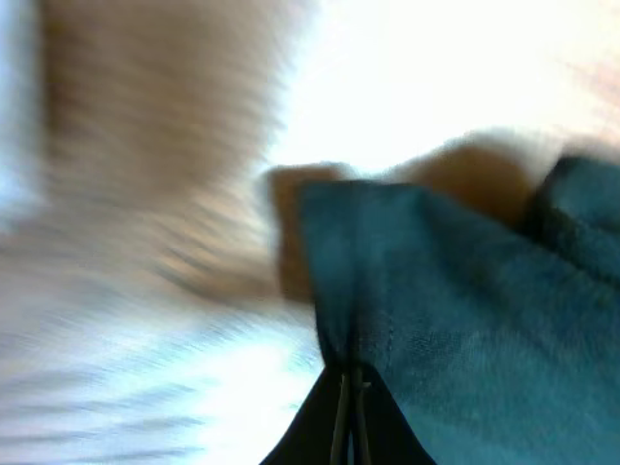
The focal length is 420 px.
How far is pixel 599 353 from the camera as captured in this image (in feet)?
0.390

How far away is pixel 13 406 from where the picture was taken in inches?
4.30

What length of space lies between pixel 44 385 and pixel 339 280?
0.077 meters

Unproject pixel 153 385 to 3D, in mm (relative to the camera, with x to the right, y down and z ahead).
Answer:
(-41, 40, 113)

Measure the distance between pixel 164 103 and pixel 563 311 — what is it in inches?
4.73

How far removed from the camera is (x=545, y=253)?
4.48 inches

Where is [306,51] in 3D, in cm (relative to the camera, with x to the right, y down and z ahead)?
(-0.1, -4.2, 9.8)

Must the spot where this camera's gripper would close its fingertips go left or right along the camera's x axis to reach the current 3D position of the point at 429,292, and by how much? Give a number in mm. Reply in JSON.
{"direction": "right", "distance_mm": 24}

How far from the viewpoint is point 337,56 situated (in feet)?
0.327

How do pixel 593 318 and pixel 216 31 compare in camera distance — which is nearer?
pixel 216 31

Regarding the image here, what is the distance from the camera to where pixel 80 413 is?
112mm

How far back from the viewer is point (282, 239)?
0.109m

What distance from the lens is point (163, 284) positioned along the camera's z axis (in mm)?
107

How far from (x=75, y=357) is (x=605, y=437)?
0.523 feet

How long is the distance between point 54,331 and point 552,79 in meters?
0.143

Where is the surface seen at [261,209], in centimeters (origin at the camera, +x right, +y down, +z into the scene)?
(-1.2, -0.6, 10.6)

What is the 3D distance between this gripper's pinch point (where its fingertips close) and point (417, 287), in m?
0.032

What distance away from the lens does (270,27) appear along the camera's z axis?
96 millimetres

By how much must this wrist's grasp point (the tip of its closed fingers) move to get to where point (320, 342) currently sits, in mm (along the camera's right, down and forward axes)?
(-5, -4, 21)

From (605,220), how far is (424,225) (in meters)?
0.059

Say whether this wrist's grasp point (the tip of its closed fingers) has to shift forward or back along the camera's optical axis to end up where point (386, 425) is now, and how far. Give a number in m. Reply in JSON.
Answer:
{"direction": "back", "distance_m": 0.031}

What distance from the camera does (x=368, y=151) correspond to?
10.6 cm

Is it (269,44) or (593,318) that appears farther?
(593,318)

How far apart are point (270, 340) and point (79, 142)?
0.066 metres
